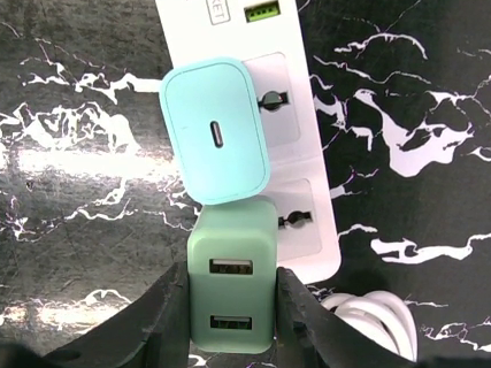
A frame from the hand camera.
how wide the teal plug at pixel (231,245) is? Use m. 0.025 metres
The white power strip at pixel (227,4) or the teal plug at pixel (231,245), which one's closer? the teal plug
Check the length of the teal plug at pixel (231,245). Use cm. 4.7 centimetres
